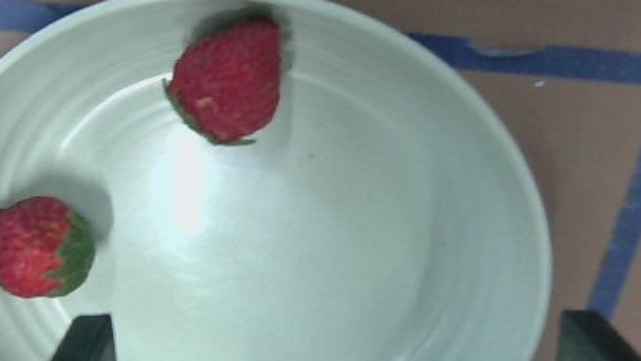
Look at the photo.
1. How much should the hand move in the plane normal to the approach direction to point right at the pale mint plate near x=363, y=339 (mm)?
It's 15 millimeters to the right and 48 millimeters down.
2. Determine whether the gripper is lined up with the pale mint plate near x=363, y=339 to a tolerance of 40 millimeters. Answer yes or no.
no
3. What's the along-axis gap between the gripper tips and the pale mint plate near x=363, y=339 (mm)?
The pale mint plate near x=363, y=339 is 91 millimeters ahead.
